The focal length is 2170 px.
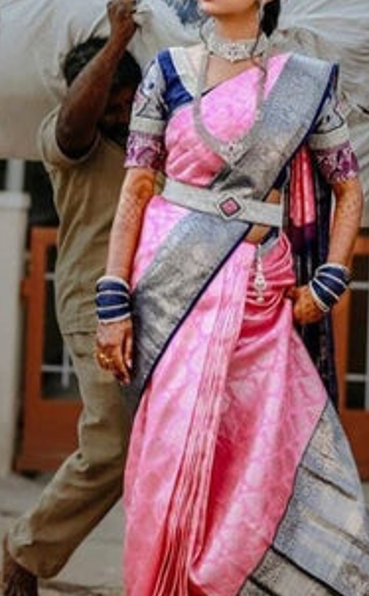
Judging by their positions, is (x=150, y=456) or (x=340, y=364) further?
(x=340, y=364)

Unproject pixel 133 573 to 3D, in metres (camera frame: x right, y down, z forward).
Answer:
(-0.10, 0.55, 4.39)

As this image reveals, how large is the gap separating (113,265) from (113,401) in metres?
1.13

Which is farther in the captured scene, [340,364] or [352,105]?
[340,364]

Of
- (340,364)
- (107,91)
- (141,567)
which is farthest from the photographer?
(340,364)

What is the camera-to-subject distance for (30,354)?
10821 mm

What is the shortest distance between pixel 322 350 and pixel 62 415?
20.4ft

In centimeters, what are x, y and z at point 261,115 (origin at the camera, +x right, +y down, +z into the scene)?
(16, -38, 447)

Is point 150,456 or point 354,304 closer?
point 150,456

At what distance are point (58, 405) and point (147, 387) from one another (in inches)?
249

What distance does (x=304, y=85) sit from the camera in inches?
178

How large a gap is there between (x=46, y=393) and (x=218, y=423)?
6.50m

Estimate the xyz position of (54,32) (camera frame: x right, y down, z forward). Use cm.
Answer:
(-33, -67, 547)

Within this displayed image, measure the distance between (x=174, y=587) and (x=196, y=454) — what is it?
263 millimetres

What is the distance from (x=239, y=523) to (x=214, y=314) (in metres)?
0.42

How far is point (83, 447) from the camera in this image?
18.6 ft

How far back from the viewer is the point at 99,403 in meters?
5.60

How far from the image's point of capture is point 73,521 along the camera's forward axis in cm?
572

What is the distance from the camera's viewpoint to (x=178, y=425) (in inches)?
172

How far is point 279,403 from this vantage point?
441 centimetres

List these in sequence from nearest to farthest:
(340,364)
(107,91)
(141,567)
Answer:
1. (141,567)
2. (107,91)
3. (340,364)

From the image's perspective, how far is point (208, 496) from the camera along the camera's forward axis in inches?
172

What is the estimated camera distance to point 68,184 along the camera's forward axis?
5.62 m
